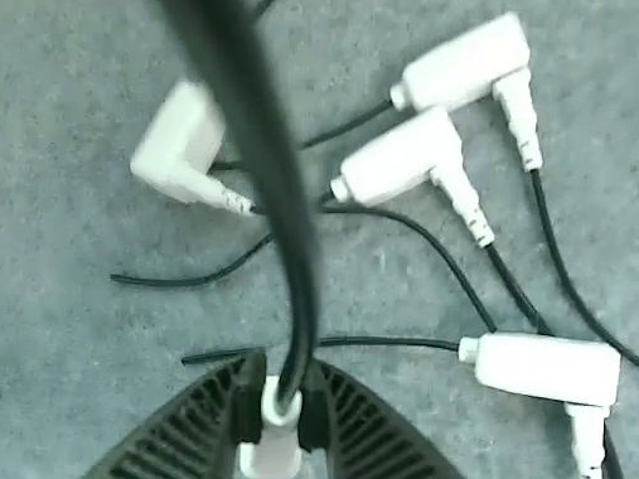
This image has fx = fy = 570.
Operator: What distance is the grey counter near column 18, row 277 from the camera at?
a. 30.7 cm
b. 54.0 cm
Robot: a
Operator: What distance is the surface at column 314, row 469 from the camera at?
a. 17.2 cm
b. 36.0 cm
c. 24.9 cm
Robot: c
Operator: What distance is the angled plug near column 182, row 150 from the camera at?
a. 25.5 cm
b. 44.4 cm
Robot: a
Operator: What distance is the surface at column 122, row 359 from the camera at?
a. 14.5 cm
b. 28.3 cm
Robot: b
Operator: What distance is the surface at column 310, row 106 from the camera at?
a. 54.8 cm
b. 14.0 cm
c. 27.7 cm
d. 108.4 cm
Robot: c
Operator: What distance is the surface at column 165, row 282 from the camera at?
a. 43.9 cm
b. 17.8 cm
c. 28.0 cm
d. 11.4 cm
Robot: c
